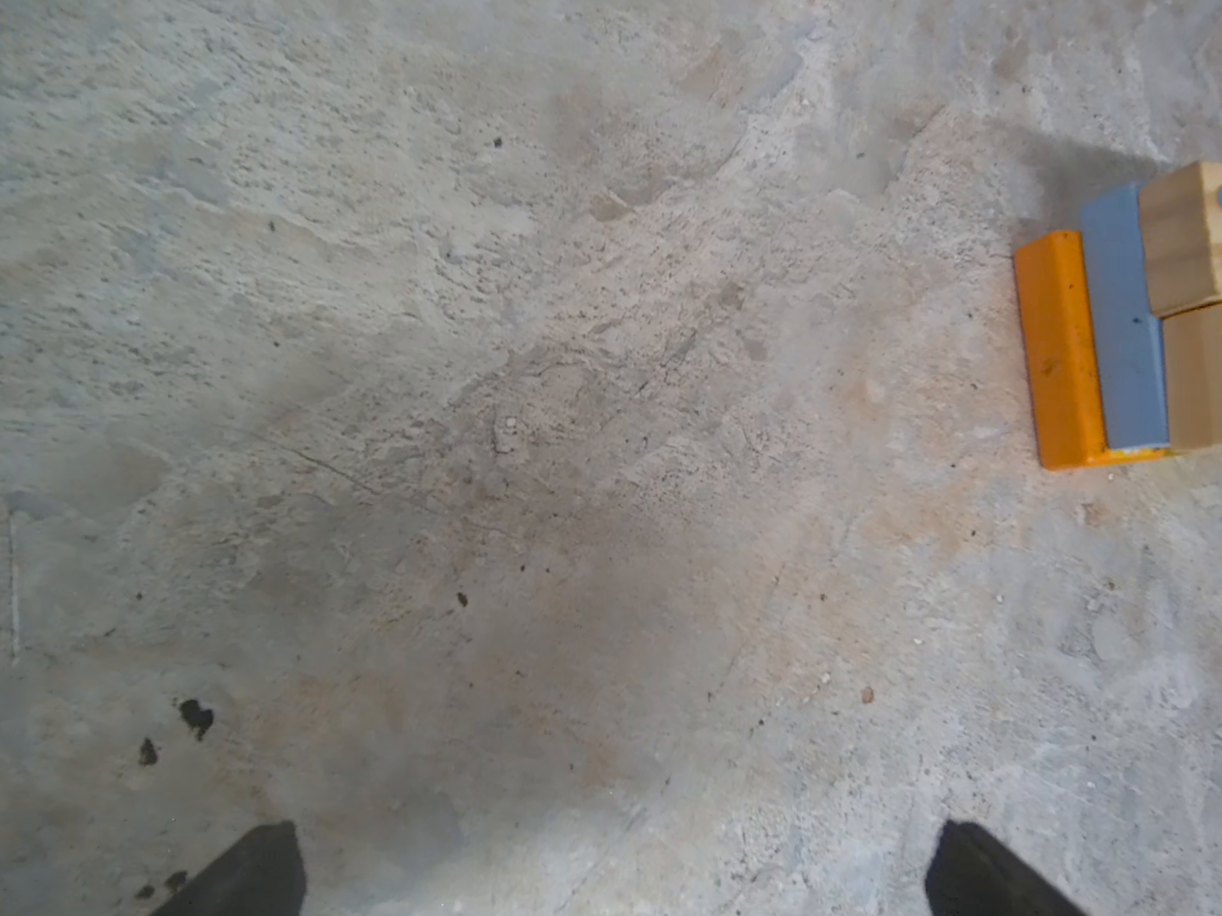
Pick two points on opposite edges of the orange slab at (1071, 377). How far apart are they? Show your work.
Actual span ≈ 5.8 cm
Endpoints: (1021, 249), (1106, 464)
Apparent span = √((1106 − 1021)² + (464 − 249)²) = 231 px
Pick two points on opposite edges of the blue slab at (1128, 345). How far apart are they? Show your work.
Actual span ≈ 6.1 cm
Endpoints: (1109, 193), (1142, 448)
Apparent span = √((1142 − 1109)² + (448 − 193)²) = 257 px
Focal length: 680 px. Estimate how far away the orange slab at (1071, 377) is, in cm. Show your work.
Depth = focal length × actual span ÷ apparent span = 680 × 5.8 ÷ 231 = 17.1 cm
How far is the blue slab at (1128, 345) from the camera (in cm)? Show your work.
Depth = focal length × actual span ÷ apparent span = 680 × 6.1 ÷ 257 = 16.1 cm
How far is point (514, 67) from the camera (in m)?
0.151
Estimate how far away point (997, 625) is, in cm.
17.8
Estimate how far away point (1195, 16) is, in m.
0.225
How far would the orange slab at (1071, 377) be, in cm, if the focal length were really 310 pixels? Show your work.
Depth = focal length × actual span ÷ apparent span = 310 × 5.8 ÷ 231 = 7.8 cm
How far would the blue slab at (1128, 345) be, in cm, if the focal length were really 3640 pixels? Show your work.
Depth = focal length × actual span ÷ apparent span = 3640 × 6.1 ÷ 257 = 86.4 cm
